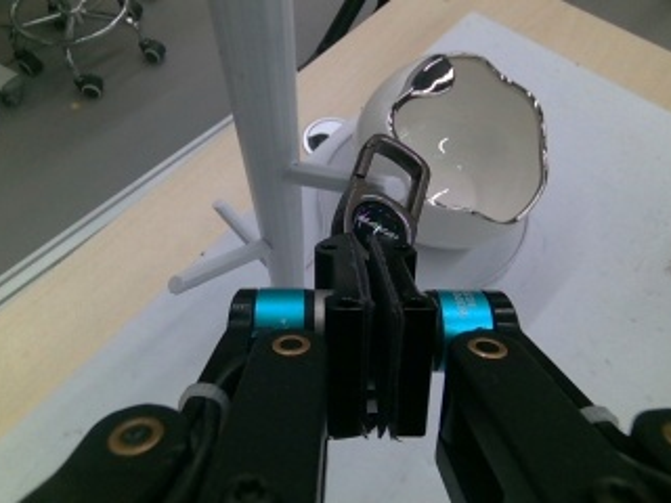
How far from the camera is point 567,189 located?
39.6 centimetres

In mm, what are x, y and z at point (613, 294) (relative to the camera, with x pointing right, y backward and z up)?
(210, -353, -33)

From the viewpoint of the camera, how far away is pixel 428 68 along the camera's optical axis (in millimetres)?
283

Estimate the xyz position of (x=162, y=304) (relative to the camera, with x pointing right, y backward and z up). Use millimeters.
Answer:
(-126, -326, -39)

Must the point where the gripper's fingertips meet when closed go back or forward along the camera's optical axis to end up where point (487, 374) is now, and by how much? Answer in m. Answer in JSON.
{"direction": "back", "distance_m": 0.046}

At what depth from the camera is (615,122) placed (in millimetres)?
434

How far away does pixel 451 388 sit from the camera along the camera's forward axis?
75 mm

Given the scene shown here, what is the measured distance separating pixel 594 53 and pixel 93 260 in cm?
53.7

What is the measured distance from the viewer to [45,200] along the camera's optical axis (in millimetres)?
1080

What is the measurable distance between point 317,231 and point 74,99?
1199 mm

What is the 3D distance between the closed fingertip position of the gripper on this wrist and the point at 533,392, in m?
0.06

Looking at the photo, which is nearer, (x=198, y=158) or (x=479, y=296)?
(x=479, y=296)

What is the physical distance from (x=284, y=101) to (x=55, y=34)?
1539 mm

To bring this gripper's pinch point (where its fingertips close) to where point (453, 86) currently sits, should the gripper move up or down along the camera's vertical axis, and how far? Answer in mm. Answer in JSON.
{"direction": "up", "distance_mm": 122}

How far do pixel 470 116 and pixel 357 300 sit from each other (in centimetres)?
29.0

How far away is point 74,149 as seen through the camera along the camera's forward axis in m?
1.15

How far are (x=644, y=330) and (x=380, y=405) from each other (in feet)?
1.10

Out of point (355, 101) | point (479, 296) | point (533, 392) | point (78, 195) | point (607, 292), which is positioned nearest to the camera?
point (533, 392)

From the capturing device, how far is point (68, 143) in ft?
3.79

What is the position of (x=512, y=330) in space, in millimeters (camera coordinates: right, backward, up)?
(32, -84, -14)

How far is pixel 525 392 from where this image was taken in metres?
0.06

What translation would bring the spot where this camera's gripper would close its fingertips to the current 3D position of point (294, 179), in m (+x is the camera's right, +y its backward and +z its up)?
(-0.019, -0.037, 0.031)

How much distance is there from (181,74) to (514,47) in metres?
1.07

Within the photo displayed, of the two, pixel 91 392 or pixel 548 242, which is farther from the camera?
pixel 548 242

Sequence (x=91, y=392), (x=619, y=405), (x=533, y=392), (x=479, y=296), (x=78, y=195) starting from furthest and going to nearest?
1. (x=78, y=195)
2. (x=619, y=405)
3. (x=91, y=392)
4. (x=479, y=296)
5. (x=533, y=392)

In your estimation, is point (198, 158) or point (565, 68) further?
point (565, 68)

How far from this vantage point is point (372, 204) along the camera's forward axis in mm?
134
